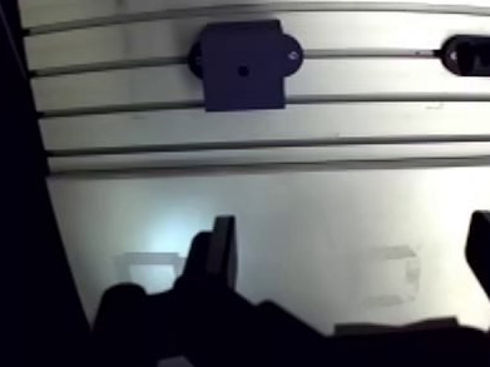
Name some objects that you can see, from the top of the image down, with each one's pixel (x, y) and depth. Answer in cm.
1. black oval plastic part: [293, 54]; 48.3 cm
2. dark purple square box: [246, 65]; 42.8 cm

